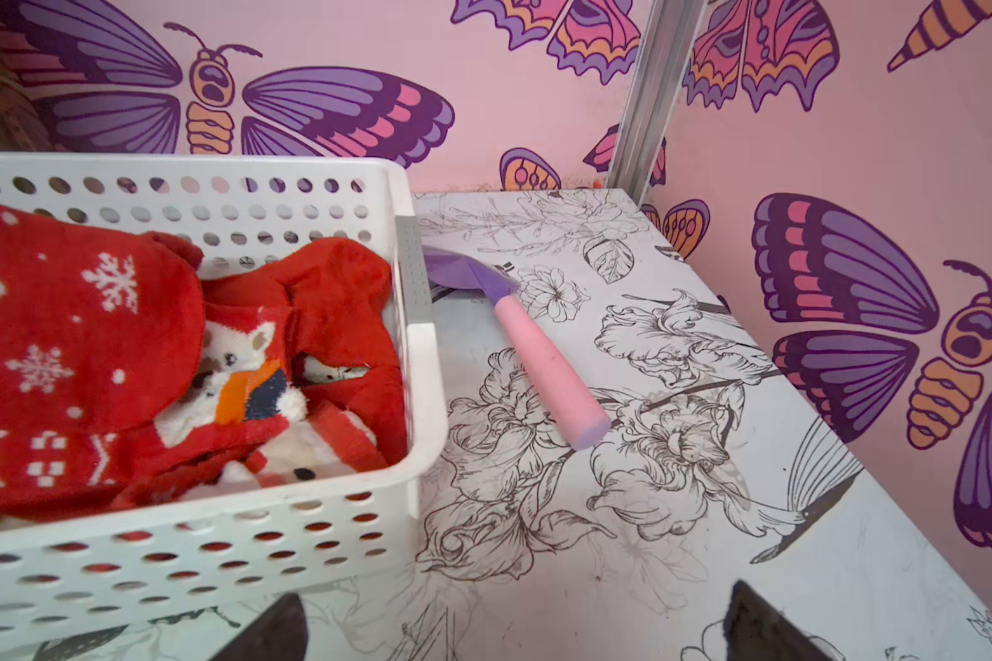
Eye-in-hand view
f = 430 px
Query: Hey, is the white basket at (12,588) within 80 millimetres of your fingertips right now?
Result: no
